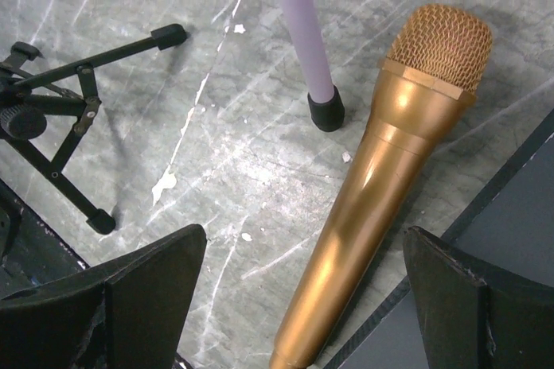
**Question for the scene: gripper goes 12 cm ahead in its facing direction — is the microphone still beyond it? Write 1 for yes and 0 for no.**
0

**Give me the side offset to the microphone, measured from the fingertips. Reply in plain English.**
Maybe 5.5 cm to the right.

